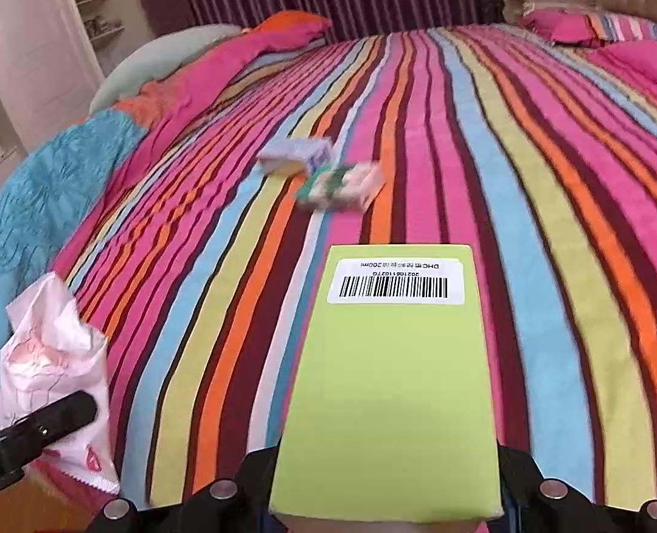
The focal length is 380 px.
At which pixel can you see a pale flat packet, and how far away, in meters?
(295, 157), 0.395 meters

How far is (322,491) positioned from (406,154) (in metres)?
0.37

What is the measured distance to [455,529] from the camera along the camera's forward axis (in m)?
0.06

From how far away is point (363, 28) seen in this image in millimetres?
2387

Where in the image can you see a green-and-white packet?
(340, 185)

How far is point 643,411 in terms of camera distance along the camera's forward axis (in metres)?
0.13

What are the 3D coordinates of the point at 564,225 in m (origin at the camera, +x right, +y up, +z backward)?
(0.176, 0.038, -0.242)

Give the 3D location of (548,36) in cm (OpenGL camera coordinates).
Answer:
(56.6, 68.5, -76.7)

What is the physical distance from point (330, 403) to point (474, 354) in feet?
0.12

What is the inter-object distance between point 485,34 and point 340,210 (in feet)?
3.45

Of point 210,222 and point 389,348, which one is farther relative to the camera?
point 210,222

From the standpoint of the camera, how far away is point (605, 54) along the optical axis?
54.8 centimetres

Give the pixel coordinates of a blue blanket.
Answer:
(30,209)

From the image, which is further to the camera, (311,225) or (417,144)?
(417,144)

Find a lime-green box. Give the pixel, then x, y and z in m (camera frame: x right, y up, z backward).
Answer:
(392,385), at (0.015, -0.028, -0.084)

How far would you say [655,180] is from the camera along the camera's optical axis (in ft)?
0.82

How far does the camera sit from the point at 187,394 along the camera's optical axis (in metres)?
0.24

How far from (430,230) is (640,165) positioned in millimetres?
247

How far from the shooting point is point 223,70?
33.55 inches

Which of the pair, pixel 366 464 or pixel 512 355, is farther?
pixel 512 355

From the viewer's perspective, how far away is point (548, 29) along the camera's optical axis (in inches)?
31.08

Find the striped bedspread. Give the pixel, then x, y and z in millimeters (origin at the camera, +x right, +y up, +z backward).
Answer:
[566, 264], at (158, 6, -215)
